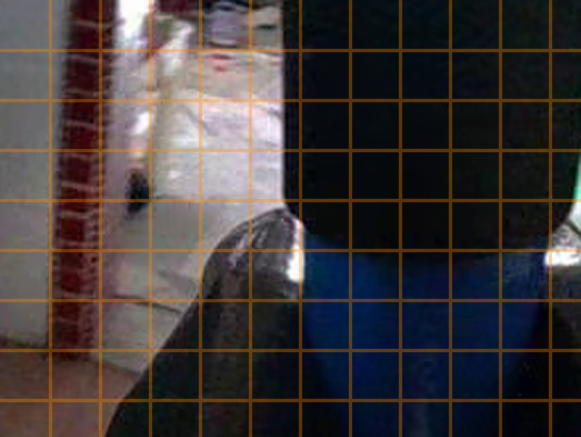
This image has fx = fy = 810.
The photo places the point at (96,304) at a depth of 130.9 cm.
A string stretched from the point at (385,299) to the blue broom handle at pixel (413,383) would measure 0.9 cm.
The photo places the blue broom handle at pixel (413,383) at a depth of 6.7 cm.
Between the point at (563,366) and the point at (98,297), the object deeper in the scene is the point at (98,297).
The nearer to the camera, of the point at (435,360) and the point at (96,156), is the point at (435,360).
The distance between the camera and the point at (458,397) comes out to 6.9 cm.
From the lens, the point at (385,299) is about 6.4 cm away.
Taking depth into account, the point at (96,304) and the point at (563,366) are 129.0 cm apart.
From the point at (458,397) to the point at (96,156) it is 113.4 cm.
